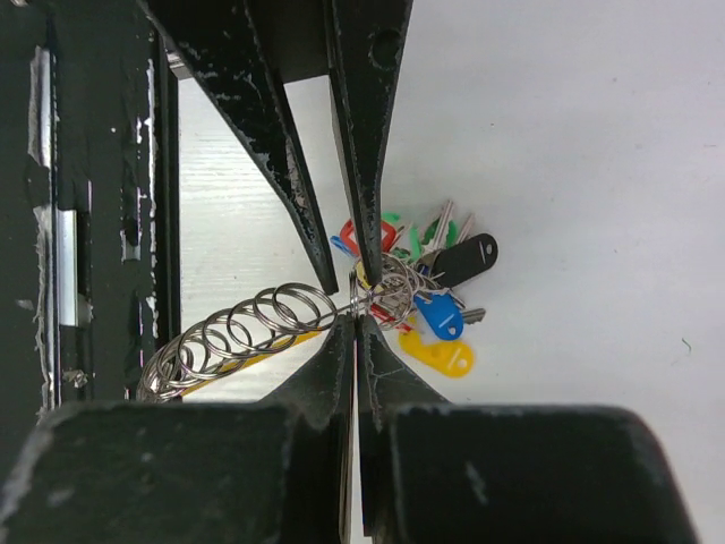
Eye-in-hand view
- Give the horizontal offset in the image from the fingertips to the blue tag at (442, 314). [cm]
- 4.8 cm right
